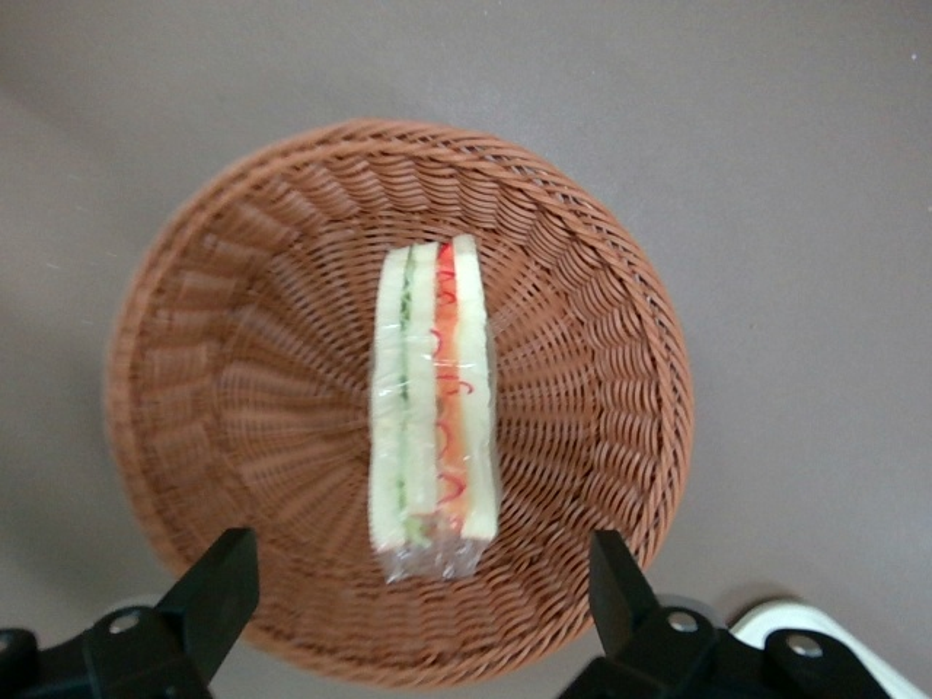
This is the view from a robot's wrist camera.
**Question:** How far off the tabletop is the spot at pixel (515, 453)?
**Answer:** 19 millimeters

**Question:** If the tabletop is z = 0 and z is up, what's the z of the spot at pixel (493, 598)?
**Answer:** 28 millimeters

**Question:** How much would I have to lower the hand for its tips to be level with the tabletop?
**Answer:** 170 millimeters

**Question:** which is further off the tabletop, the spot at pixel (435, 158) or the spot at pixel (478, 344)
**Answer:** The spot at pixel (478, 344)

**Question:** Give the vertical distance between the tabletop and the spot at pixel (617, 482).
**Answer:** 34 millimeters

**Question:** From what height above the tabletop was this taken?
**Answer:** 322 millimeters

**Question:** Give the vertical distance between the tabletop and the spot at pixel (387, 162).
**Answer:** 48 millimeters

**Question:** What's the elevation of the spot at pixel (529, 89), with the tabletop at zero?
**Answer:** 0 millimeters

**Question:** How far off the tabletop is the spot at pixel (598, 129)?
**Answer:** 0 millimeters

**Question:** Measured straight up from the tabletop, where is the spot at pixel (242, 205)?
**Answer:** 46 millimeters

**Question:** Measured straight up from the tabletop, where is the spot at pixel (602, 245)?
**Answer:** 58 millimeters

